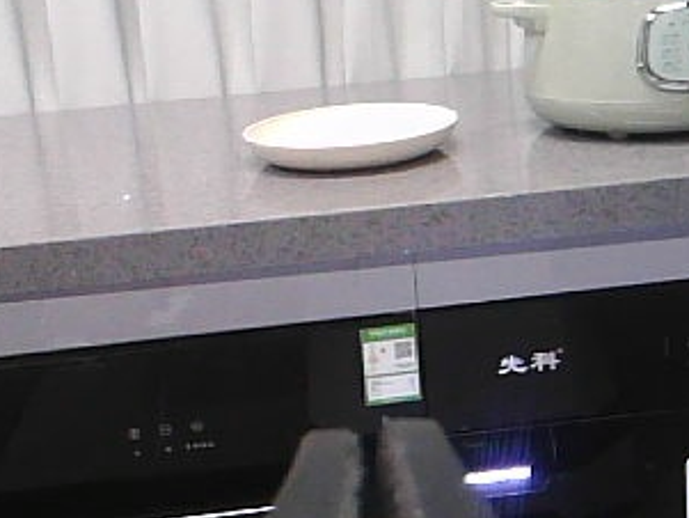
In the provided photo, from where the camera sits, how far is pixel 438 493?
10.1 centimetres

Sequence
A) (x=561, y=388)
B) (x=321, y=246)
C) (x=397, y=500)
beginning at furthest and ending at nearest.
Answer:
(x=561, y=388) → (x=321, y=246) → (x=397, y=500)

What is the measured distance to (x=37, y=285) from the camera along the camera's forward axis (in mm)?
847

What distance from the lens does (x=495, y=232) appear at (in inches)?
33.62

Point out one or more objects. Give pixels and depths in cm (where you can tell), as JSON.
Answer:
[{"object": "white plate", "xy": [349, 131]}, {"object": "pale green pot", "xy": [664, 58], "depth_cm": 91.5}]

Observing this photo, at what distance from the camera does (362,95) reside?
1364 mm

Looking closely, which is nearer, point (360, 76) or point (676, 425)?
point (676, 425)

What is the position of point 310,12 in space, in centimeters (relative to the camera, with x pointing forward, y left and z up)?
(142.7, 4.3, 31.2)

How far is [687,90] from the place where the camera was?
923 mm

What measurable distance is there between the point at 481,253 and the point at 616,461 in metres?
0.22

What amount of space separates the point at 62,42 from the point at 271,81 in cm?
26.2

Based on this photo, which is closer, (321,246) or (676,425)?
(321,246)

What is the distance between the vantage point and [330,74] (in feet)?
4.78

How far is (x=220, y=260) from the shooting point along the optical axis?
85.0 centimetres

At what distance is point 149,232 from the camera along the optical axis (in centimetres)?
83.8

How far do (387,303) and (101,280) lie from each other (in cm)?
21.7

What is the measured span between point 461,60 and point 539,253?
0.63 meters

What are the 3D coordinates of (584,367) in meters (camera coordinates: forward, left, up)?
(0.917, -0.194, -0.088)
